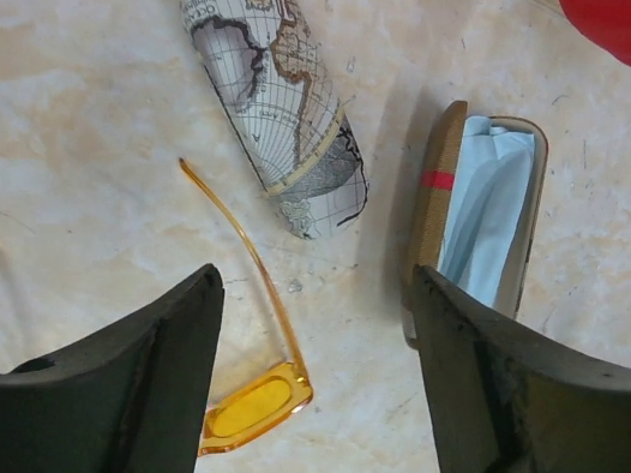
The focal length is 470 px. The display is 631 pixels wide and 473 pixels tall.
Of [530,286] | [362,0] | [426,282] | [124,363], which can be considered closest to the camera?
[124,363]

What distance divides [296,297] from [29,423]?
253mm

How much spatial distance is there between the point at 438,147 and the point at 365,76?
68mm

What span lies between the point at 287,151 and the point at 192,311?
146 mm

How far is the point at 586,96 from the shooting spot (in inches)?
14.92

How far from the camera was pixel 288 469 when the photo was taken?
12.70 inches

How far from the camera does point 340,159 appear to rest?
26.3 centimetres

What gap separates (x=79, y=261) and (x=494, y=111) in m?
0.296

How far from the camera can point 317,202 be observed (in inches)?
10.25

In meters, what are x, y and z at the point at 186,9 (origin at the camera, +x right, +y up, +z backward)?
(-0.064, 0.113, -0.227)

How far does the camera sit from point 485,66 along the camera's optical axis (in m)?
0.335

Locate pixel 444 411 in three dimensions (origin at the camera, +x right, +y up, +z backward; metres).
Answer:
(0.031, -0.042, -0.115)

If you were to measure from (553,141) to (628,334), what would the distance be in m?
0.213

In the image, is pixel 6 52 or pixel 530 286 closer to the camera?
pixel 6 52

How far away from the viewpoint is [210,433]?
26.9 centimetres

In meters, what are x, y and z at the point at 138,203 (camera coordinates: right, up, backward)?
(-0.098, 0.018, -0.258)

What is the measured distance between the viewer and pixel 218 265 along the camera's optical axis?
282 millimetres

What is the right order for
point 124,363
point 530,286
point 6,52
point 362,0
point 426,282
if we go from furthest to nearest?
point 530,286 > point 362,0 > point 6,52 > point 426,282 > point 124,363

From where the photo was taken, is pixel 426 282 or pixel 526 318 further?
pixel 526 318

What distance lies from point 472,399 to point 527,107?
0.323 meters

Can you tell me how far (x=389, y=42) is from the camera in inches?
11.91

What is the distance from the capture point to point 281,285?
29.9 centimetres

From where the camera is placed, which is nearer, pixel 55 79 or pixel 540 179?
pixel 55 79
